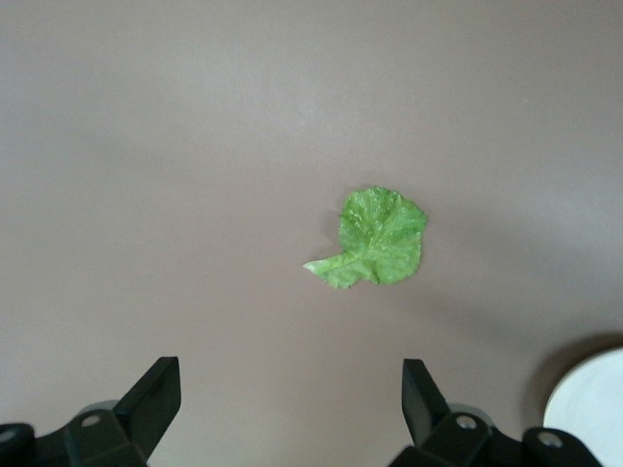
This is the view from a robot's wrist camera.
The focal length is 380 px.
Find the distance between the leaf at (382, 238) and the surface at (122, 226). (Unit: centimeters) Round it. 39
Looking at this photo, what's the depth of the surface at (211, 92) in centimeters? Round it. 51
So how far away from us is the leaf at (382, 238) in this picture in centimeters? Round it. 50
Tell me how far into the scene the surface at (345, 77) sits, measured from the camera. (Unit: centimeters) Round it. 47
